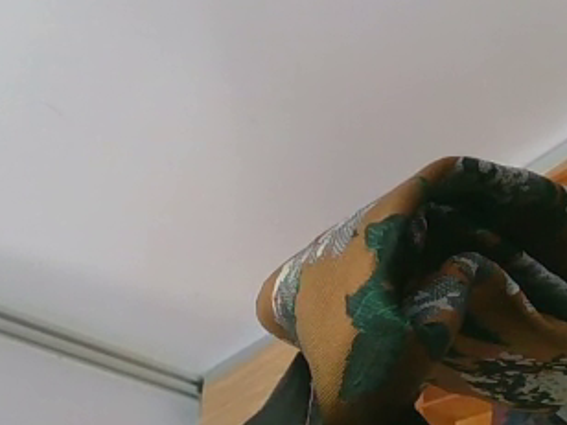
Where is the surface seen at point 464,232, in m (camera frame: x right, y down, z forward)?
(0.028, 0.003, 0.109)

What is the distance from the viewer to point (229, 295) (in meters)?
0.932

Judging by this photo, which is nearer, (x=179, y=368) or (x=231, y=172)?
(x=231, y=172)

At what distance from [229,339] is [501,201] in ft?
3.058

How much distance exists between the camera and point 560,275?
116 mm

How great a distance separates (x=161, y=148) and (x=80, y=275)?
0.262 m

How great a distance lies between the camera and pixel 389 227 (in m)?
0.100

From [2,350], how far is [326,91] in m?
0.595

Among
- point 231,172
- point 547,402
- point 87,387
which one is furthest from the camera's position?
point 87,387

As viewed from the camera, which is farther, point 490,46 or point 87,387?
point 87,387

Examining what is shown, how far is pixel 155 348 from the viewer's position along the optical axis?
1.053 meters

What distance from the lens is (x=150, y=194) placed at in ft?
2.601

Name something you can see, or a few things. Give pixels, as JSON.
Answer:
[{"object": "paisley tie", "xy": [556, 333]}]

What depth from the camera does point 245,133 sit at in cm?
71.6

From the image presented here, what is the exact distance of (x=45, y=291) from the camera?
953mm

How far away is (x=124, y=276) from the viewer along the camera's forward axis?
36.05 inches

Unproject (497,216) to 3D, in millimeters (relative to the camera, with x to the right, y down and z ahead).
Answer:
(34, 1, 111)

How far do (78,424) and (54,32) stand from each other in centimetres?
56.6
